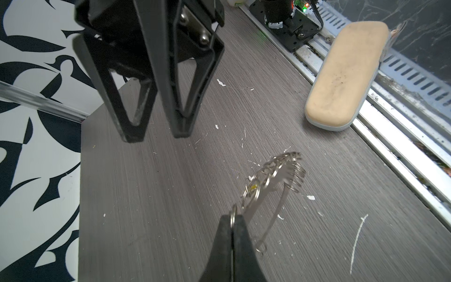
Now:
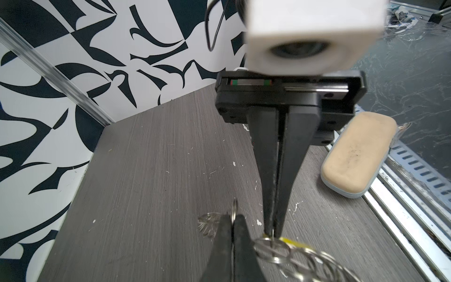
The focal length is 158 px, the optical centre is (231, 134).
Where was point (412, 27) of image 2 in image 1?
out of view
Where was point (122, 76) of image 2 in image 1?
[69, 61]
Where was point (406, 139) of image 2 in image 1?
[400, 44]
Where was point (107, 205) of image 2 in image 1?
[110, 198]
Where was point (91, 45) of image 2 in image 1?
[8, 34]
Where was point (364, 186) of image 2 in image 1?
[351, 116]
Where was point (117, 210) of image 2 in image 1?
[121, 200]
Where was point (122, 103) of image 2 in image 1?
[86, 93]
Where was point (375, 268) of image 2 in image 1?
[364, 192]
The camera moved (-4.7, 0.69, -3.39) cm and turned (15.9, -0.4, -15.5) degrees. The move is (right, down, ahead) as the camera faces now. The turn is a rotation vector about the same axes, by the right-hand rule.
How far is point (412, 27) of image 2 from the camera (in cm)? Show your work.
In image 1: out of view, so can't triangulate
Estimated depth ≈ 50.5 cm
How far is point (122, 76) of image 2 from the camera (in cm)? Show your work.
In image 1: (69, 61)
Lens distortion: small, but non-square pixels can throw off triangulation
Estimated depth ≈ 62.0 cm
